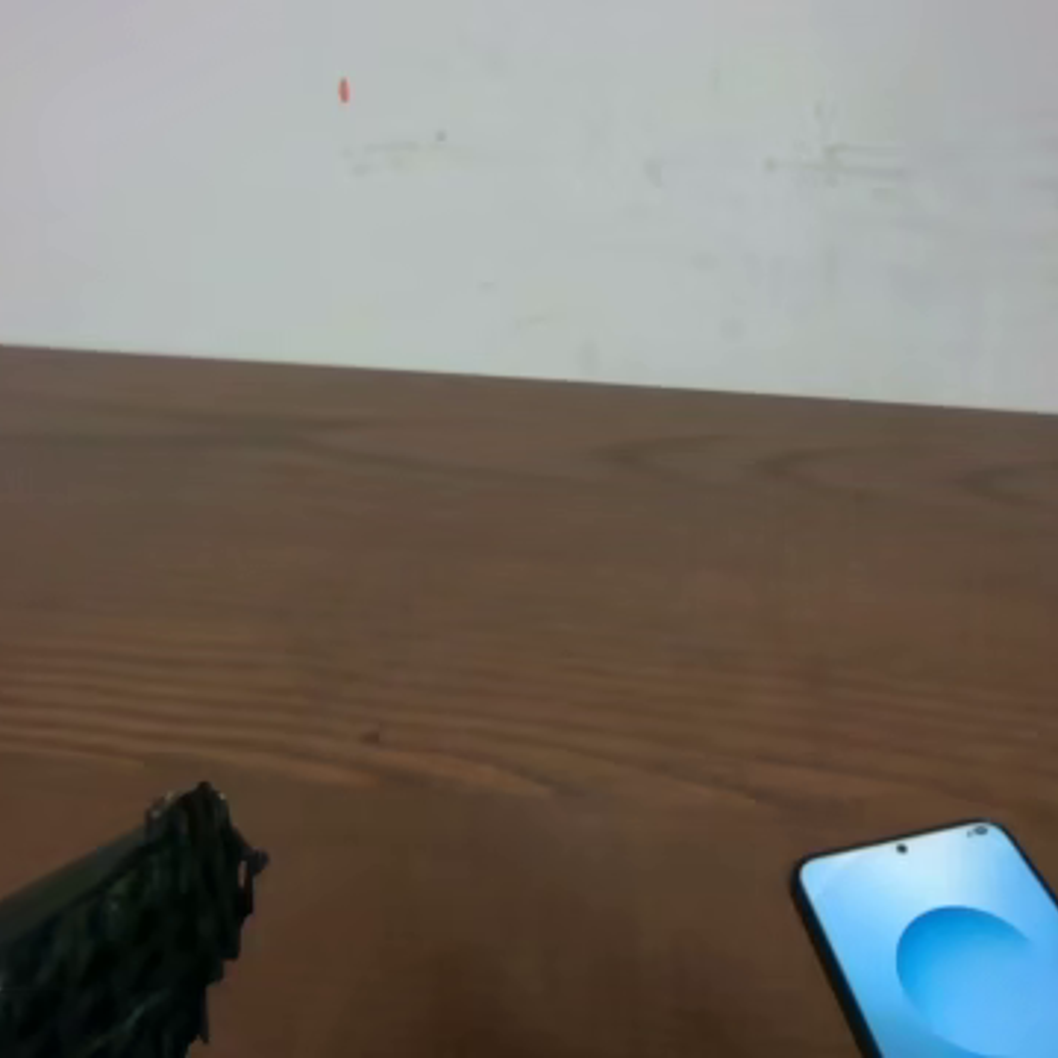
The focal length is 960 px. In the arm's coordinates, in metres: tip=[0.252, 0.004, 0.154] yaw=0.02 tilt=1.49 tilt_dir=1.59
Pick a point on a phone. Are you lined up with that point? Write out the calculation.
Phone: pixel (938, 924)
Spot straight below the gripper: below the image
Offset right in the image ≈ 0.089 m
Offset up in the image ≈ 0.114 m
Image right, in the arm's axes = (cos(yaw), sin(yaw)) = (cos(0.02), sin(0.02)) = (1.000, 0.020)
Image up, in the arm's axes = (-sin(yaw), cos(yaw)) = (-0.020, 1.000)
Move = offset right * image right + offset up * image up = 0.089 * (1.000, 0.020) + 0.114 * (-0.020, 1.000) = (0.087, 0.116) m
Target = tip + move = (0.252, 0.004) + (0.087, 0.116) = (0.339, 0.120) m
Length of the move = sqrt(0.087^2 + 0.116^2) = 0.145 m
Lined up (within 0.02 m)? 0.145 >= 0.02, so no
